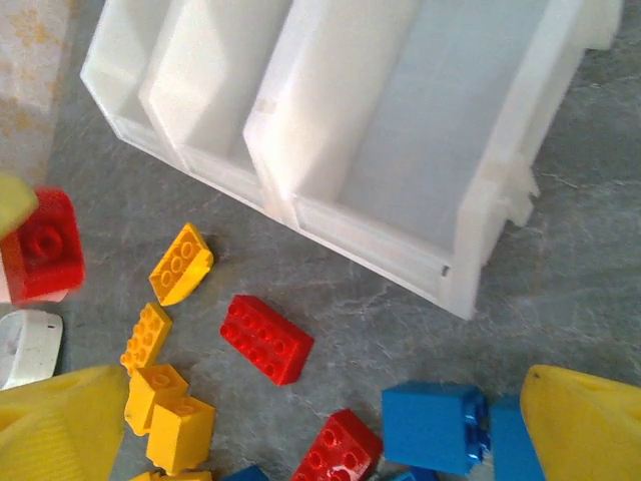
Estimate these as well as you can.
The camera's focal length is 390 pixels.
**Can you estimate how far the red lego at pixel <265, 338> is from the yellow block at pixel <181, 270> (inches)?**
4.0

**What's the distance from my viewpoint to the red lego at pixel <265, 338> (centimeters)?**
24.7

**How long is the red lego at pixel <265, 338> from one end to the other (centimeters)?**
6.3

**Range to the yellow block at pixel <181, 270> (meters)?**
0.306

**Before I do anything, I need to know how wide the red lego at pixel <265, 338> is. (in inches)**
1.4

